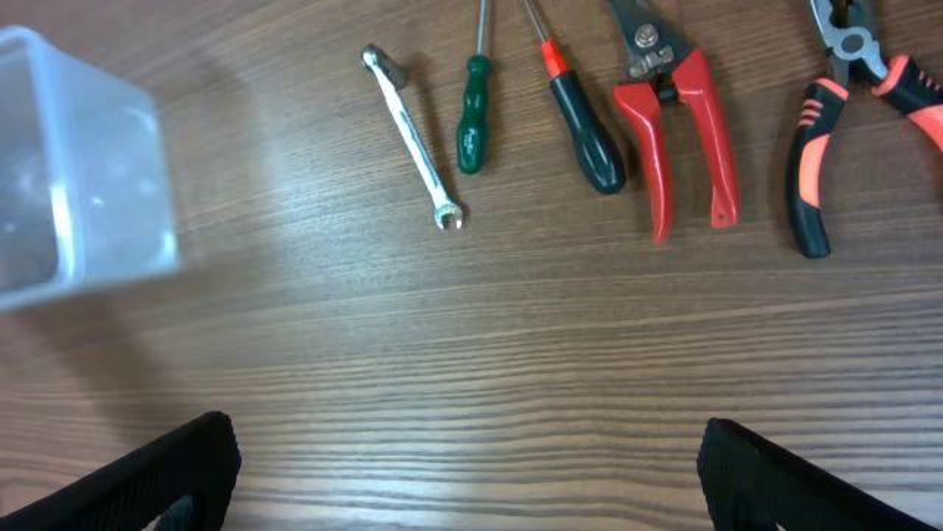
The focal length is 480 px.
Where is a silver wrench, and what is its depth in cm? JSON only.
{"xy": [377, 64], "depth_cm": 30.8}
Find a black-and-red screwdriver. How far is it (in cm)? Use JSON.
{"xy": [597, 152], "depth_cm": 27.6}
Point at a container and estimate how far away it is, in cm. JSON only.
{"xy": [86, 205], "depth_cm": 34.9}
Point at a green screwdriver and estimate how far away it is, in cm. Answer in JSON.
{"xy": [473, 126], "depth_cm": 30.0}
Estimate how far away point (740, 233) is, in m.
0.271
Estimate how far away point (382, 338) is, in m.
0.354
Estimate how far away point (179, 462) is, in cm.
7.6
